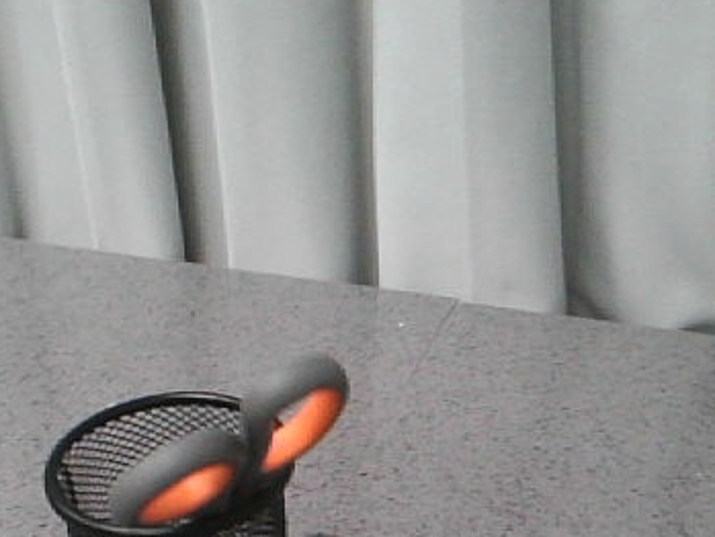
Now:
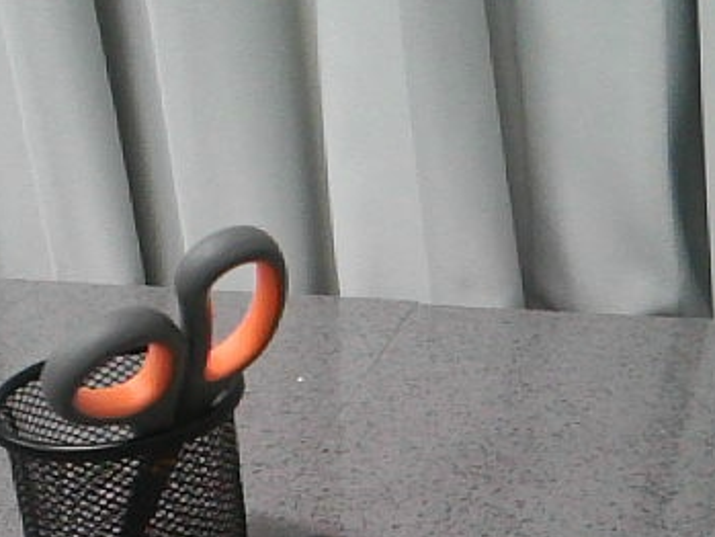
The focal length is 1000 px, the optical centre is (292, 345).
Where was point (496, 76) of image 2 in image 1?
[554, 78]
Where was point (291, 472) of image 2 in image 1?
[329, 498]
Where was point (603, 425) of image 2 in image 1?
[639, 461]
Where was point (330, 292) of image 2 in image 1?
[371, 280]
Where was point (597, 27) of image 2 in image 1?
[662, 35]
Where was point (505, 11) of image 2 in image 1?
[567, 11]
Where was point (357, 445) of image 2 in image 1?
[394, 469]
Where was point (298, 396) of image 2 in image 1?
hidden
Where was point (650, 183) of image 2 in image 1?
[704, 196]
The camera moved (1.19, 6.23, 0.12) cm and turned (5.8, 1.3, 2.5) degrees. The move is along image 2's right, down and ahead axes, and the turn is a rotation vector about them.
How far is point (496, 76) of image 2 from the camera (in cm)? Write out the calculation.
Match in image 1: (554, 78)
Lens distortion: small
Corrected for the turn = (554, 78) rotated by (-5.8, -1.3, -2.5) degrees = (515, 175)
Shift in y = 175 - 76 = 99 px
Pixels from centre = 175 - 345 = -170 px
Depth = (focal length * move down - pixels from centre * move ahead) / shift = (1000 * 6.23 - (-170) * 0.12) / 99 = (6230 - (-20.4)) / 99 = 6250.4 / 99 = 63.1 cm
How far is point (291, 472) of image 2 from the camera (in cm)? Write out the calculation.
Match in image 1: (329, 498)
Lens distortion: small
Corrected for the turn = (329, 498) rotated by (-5.8, -1.3, -2.5) degrees = (316, 602)
Shift in y = 602 - 472 = 130 px
Pixels from centre = 602 - 345 = 257 px
Depth = (focal length * move down - pixels from centre * move ahead) / shift = (1000 * 6.23 - 257 * 0.12) / 130 = (6230 - 30.84) / 130 = 6199.16 / 130 = 47.7 cm
